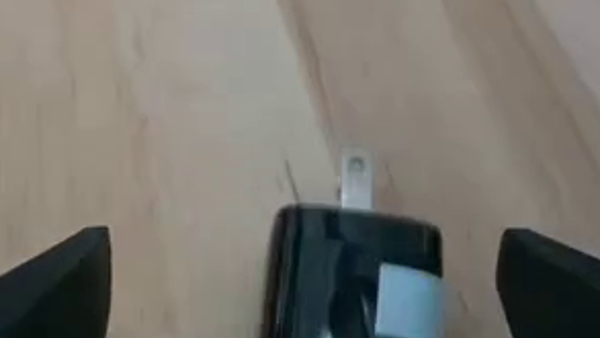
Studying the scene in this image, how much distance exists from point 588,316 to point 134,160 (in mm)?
104

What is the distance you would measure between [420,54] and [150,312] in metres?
0.096

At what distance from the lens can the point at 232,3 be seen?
17.8cm

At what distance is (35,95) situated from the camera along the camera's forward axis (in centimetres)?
15.9

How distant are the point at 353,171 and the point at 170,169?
4.4cm

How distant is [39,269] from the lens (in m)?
0.086

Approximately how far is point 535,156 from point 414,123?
0.031 meters

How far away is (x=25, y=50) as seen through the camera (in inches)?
6.46

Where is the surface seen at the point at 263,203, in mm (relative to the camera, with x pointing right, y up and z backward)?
(-9, -8, -155)

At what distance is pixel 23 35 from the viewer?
0.544ft

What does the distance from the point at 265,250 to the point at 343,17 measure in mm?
70

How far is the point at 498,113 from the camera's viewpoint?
17.4 centimetres

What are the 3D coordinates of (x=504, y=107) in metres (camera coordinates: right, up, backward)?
(0.052, 0.016, -0.175)

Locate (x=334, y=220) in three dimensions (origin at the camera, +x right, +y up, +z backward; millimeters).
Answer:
(6, -9, -121)

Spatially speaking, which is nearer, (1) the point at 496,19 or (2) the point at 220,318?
(2) the point at 220,318

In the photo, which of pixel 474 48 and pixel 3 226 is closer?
pixel 3 226

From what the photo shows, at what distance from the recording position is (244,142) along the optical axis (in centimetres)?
16.1

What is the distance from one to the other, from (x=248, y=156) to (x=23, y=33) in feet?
0.223

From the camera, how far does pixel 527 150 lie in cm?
17.0

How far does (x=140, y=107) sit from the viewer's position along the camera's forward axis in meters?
0.162
